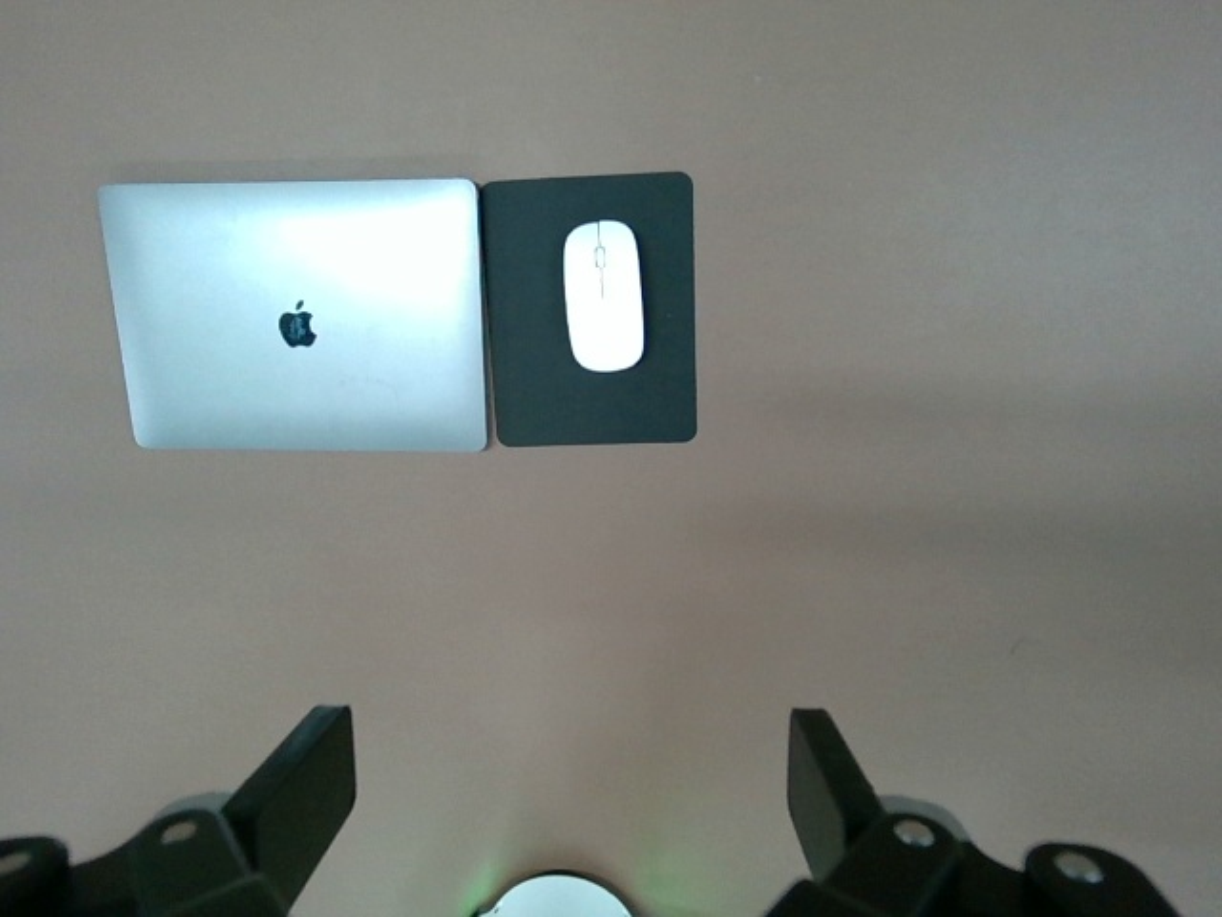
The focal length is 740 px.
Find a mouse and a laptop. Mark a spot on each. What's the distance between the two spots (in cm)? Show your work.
Mouse: pixel (604, 310), depth ≈ 57.3 cm
Laptop: pixel (294, 314), depth ≈ 58.9 cm
Gap across the image ≈ 24.8 cm
Depth gap = 58.9 − 57.3 = 1.6 cm
Distance = √(gap across the image² + depth gap²) = √(24.8² + 1.6²) = 24.9 cm
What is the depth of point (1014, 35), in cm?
52.7
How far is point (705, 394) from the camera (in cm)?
59.6
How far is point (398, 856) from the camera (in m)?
0.710
